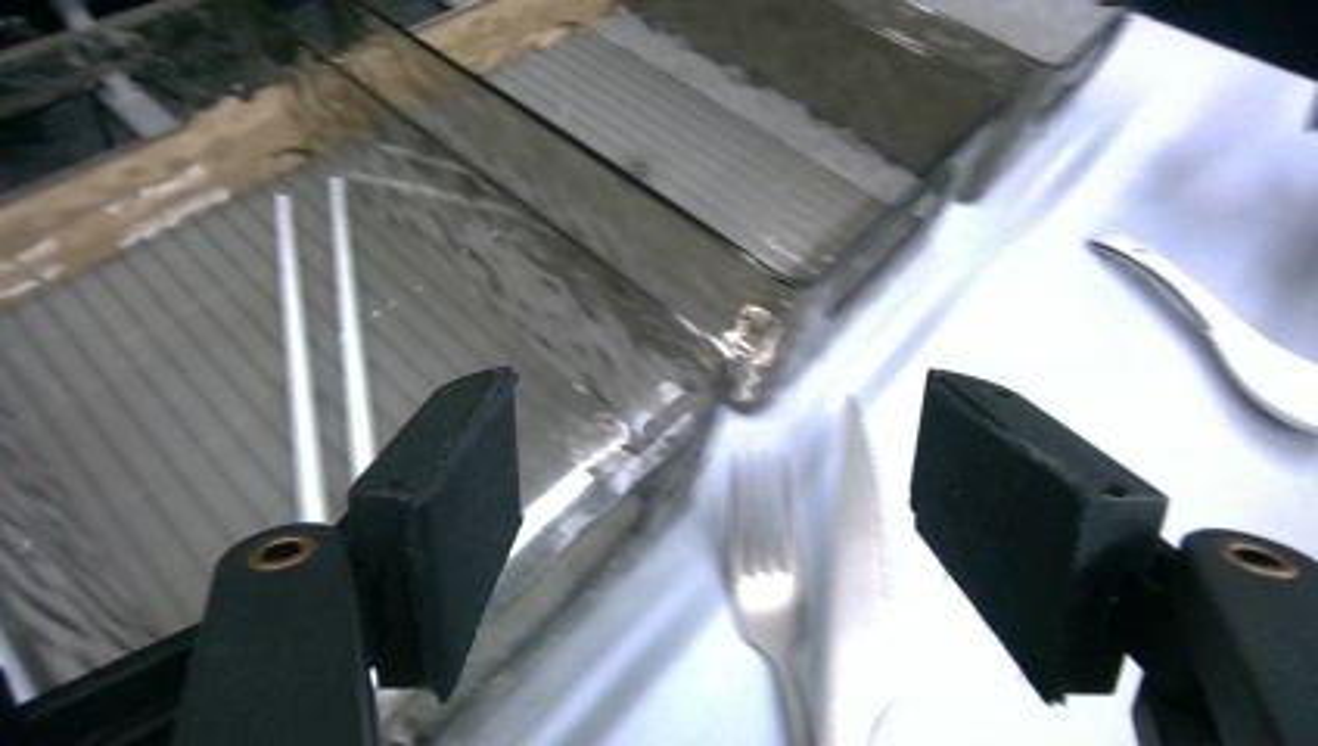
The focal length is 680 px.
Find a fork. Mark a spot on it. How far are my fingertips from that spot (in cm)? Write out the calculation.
Where the fingertips would meet: pixel (716, 418), depth ≈ 11.4 cm
Fork: pixel (763, 526), depth ≈ 23.6 cm
Ahead = object depth − fingertip depth = 23.6 − 11.4 = 12.2 cm
Right of the fingertips ≈ 2.7 cm
Down from the fingertips ≈ 4.6 cm
Straight-line distance = √(ahead² + right² + down²) = √(12.2² + 2.7² + 4.6²) = 13.3 cm
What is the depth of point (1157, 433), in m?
0.274
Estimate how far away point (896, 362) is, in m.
0.282
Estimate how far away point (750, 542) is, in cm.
23.3
